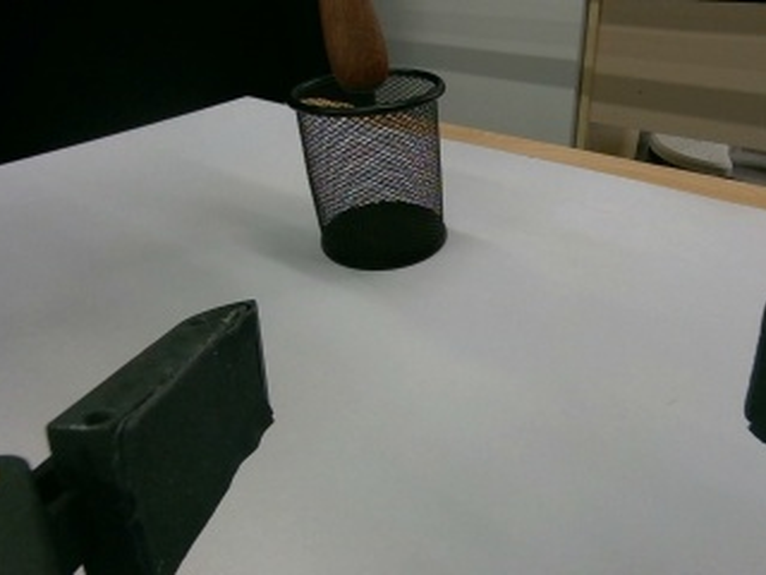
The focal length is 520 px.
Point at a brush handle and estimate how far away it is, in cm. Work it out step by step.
Location: (353, 41)
Edge pixels: (325, 49), (384, 37)
Size in the image = √((384 - 325)² + (49 - 37)²) = 60 px
Actual size ≈ 3.5 cm
Depth = focal length · actual size / size in the image = 520 · 3.5 / 60 = 30.3 cm
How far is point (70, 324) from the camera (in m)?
0.277
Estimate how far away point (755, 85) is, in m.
1.223
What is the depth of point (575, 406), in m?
0.224
